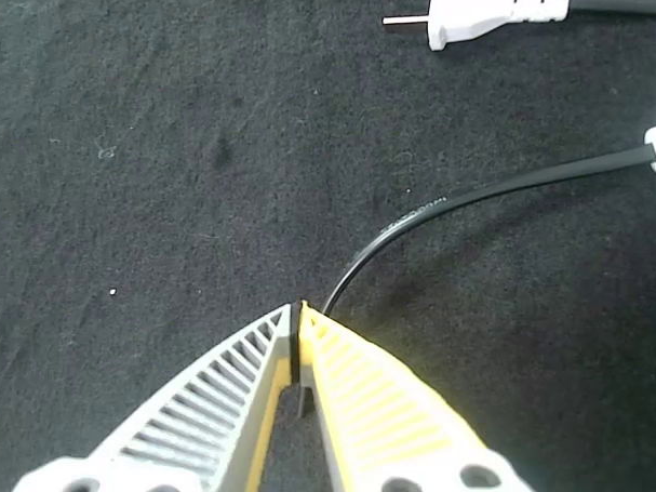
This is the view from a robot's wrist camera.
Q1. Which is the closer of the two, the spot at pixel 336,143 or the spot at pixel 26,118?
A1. the spot at pixel 336,143

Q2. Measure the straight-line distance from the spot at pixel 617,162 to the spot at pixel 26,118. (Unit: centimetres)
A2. ~21.9 centimetres

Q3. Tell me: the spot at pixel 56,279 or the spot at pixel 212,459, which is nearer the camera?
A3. the spot at pixel 212,459

